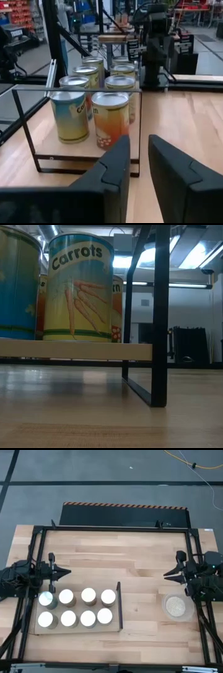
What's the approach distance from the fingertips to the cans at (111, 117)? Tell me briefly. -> Still 22.1 centimetres.
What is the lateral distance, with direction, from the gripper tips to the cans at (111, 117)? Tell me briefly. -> My estimate is 3.1 centimetres left.
